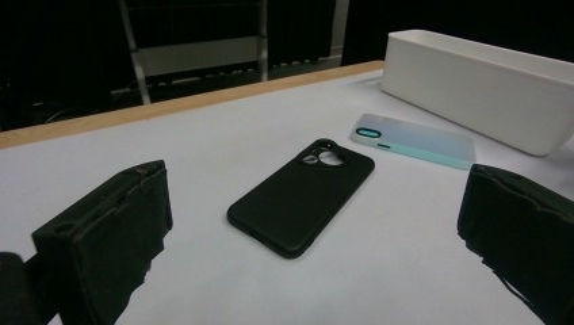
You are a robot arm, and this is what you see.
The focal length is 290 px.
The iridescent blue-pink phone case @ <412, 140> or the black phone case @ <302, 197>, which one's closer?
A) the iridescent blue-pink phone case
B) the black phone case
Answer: B
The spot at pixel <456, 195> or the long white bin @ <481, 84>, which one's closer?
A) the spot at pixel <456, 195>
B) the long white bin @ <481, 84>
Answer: A
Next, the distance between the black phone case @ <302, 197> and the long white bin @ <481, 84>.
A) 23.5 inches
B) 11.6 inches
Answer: B
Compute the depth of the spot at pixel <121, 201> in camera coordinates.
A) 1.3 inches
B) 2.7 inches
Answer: B
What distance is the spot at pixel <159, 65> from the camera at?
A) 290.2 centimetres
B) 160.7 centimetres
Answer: B
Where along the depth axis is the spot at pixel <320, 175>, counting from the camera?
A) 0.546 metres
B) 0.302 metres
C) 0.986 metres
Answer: B
